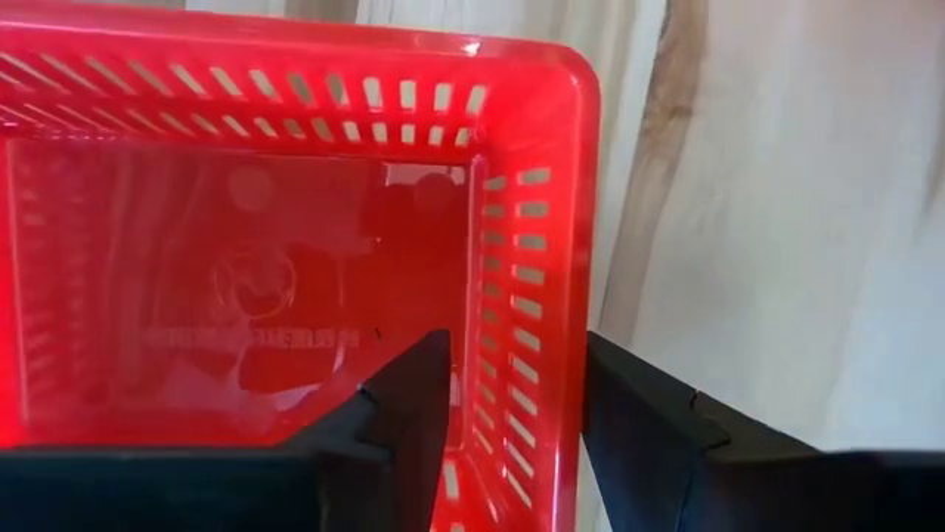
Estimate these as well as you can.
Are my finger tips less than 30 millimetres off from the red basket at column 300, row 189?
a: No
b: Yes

a

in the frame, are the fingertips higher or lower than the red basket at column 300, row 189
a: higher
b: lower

b

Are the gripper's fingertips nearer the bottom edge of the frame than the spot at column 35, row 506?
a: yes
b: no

b

